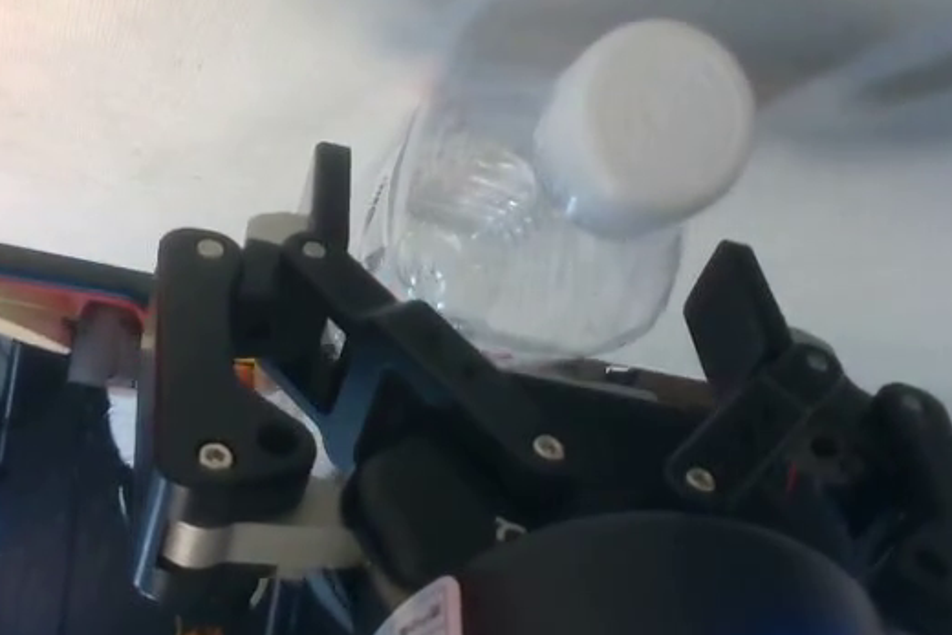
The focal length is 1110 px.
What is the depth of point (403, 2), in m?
0.225
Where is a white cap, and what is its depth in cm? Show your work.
Location: (643, 132)
Endpoints: (590, 45), (700, 210)
Apparent size = √((700 − 590)² + (210 − 45)²) = 198 px
Actual size ≈ 3.2 cm
Distance from the camera = focal length × actual size ÷ apparent size = 1110 × 3.2 ÷ 198 = 17.9 cm
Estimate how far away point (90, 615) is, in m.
4.541
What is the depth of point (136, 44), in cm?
27.8
